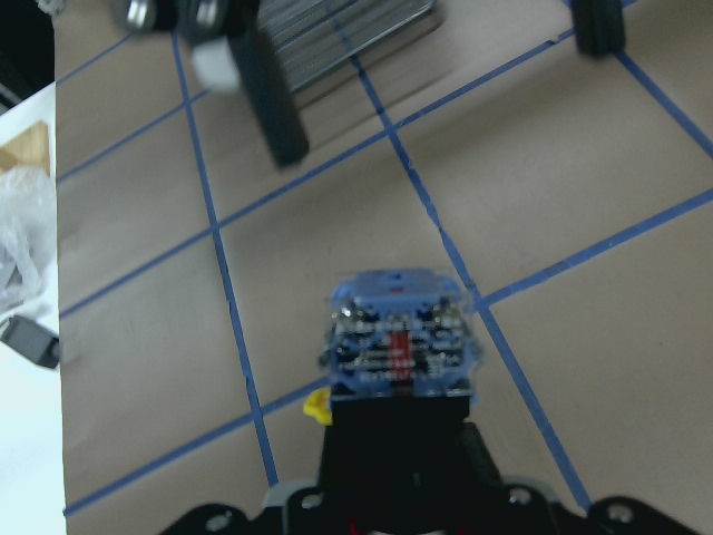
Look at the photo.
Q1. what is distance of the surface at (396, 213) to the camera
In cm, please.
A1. Approximately 54.2 centimeters.

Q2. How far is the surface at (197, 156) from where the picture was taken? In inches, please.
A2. I'd estimate 27.2 inches.

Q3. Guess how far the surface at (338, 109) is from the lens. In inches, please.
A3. Its depth is about 24.9 inches.

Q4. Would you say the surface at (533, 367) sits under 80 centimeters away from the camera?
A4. yep

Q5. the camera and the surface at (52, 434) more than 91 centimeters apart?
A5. nope

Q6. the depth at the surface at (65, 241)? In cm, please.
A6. Approximately 71.8 centimeters.

